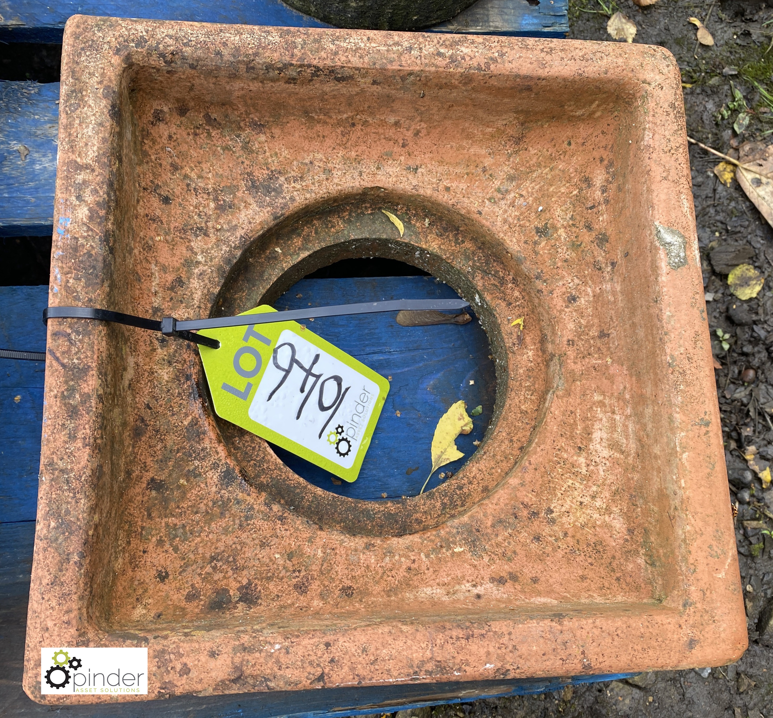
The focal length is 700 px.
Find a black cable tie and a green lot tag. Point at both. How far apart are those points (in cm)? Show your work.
Black cable tie: pixel (243, 318), depth: about 28.3 cm
Green lot tag: pixel (296, 392), depth: about 32.6 cm
Difference across the image: about 3.5 cm
Depth difference = 32.6 - 28.3 = 4.3 cm
Straight-line distance = sqrt(difference across the image^2 + depth difference^2) = sqrt(3.5^2 + 4.3^2) = 5.5 cm
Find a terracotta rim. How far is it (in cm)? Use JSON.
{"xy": [436, 259], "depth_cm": 35.4}
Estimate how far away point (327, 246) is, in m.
0.346
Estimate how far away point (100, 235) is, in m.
0.265
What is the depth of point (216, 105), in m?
0.299
